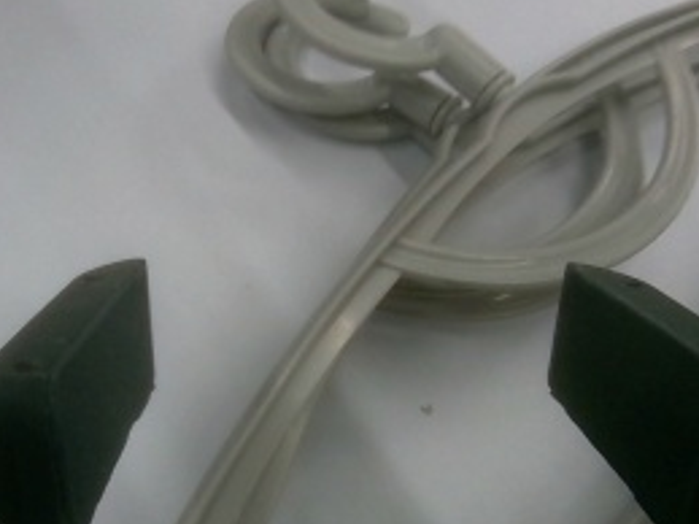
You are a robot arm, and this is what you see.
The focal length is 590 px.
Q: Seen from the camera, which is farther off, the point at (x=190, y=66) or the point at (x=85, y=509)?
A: The point at (x=190, y=66).
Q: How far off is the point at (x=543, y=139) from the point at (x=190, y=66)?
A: Approximately 4.9 inches.
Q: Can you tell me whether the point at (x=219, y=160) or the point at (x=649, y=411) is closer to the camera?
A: The point at (x=649, y=411).
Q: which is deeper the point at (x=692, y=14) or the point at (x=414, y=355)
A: The point at (x=692, y=14).
